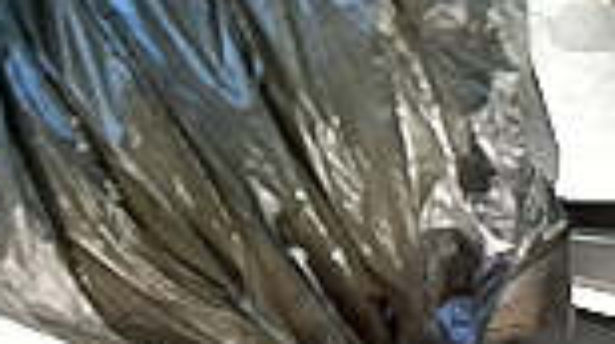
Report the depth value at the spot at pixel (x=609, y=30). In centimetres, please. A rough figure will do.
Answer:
107 centimetres
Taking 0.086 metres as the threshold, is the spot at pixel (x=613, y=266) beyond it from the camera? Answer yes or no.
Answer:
yes
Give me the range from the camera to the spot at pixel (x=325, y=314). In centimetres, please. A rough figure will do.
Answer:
14 centimetres
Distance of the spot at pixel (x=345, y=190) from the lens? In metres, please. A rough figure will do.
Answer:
0.13 metres
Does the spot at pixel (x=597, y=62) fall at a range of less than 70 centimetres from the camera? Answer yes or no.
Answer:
no
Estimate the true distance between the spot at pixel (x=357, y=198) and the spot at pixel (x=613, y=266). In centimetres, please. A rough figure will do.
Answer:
17 centimetres
